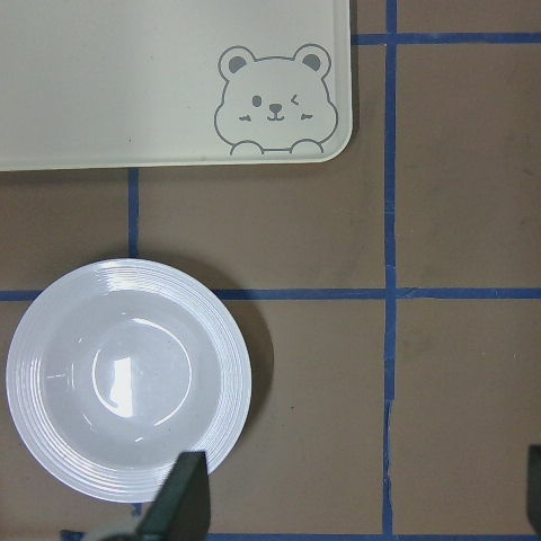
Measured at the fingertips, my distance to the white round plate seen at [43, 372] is 423 millimetres.
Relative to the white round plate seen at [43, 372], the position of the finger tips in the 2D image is lower.
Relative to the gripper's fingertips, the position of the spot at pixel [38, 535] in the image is lower.
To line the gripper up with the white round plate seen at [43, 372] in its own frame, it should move 273 millimetres to the left and 72 millimetres down.
